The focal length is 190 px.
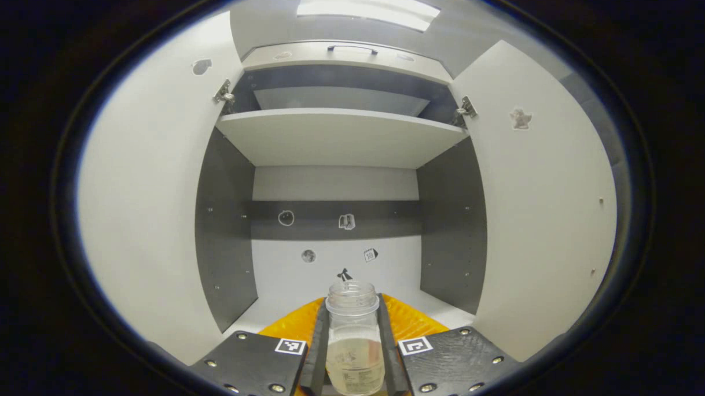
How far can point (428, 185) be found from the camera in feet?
1.699

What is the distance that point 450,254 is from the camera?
39.5cm

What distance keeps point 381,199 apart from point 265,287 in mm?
467

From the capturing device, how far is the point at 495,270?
23.7 centimetres

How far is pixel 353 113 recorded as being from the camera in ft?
0.957

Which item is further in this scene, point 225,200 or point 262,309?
point 262,309

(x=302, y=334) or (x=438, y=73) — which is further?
(x=438, y=73)

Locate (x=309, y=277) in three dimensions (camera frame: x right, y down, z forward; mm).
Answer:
(-122, 258, 474)

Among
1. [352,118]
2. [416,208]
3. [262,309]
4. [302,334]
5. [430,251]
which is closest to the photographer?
[302,334]

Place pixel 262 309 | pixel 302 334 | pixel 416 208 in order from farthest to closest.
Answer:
pixel 416 208 > pixel 262 309 > pixel 302 334

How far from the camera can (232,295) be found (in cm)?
28.7

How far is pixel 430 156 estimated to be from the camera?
467 mm

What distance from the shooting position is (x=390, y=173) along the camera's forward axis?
22.55 inches

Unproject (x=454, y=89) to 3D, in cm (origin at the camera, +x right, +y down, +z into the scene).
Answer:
(24.3, -29.6, 32.1)

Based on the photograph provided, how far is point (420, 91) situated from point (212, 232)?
58.3 centimetres

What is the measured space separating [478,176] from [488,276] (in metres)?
0.225

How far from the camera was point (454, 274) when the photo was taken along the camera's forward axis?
0.367 m

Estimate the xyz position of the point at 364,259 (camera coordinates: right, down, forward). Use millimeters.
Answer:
(35, 203, 508)

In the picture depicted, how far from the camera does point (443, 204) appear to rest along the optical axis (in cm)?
44.4

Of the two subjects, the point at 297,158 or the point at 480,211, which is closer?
the point at 480,211

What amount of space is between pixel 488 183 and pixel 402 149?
22.7cm

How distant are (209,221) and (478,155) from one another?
20.68 inches

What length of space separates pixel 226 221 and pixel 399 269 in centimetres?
49.5
